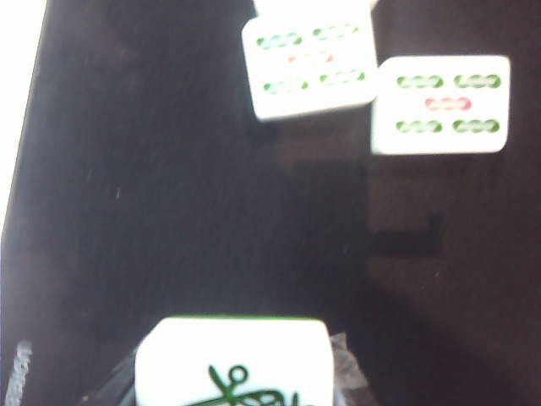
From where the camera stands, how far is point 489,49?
15.9cm

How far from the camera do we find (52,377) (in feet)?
0.59

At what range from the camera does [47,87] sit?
6.48 inches

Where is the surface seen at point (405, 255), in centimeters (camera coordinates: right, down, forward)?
(5.7, 2.3, 17.0)

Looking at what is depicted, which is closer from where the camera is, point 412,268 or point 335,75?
point 335,75

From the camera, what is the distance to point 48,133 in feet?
0.55

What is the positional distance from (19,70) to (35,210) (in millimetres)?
60

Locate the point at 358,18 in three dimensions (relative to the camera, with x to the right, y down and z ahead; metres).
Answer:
(0.029, -0.067, 0.140)

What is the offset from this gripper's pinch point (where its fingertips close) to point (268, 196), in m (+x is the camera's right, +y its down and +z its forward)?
(0.005, -0.041, 0.073)

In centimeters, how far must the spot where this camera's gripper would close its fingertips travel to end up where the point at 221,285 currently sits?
8.0

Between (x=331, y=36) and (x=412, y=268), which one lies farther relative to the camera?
(x=412, y=268)

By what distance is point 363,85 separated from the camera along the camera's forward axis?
0.469 feet

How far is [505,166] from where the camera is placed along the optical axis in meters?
0.17

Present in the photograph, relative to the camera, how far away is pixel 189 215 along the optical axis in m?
0.17

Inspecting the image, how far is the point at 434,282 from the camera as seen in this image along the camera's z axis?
0.563 ft

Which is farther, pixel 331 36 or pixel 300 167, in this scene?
pixel 300 167

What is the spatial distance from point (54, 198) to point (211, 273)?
0.08 m

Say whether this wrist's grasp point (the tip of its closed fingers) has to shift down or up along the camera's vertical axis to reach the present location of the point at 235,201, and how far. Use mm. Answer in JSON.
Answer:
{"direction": "up", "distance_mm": 39}

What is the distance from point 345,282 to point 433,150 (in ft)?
0.22

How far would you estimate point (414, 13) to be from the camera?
0.519ft

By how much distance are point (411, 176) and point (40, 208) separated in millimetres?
163

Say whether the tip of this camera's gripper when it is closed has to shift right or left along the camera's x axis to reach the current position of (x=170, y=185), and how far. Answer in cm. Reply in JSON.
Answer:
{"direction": "left", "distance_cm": 3.8}

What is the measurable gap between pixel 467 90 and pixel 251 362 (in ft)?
0.40

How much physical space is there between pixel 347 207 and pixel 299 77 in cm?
5.9

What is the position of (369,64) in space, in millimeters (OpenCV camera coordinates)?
(34, -51, 142)
